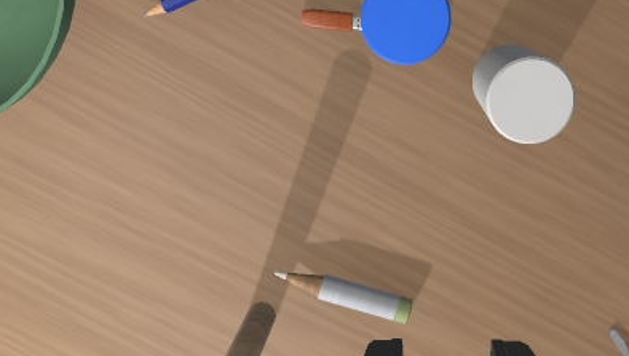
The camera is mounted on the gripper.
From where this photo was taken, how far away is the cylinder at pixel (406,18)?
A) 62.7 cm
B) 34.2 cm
B
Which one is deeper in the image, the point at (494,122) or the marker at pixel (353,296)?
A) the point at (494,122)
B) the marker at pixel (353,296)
B
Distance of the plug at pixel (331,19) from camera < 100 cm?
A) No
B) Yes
B
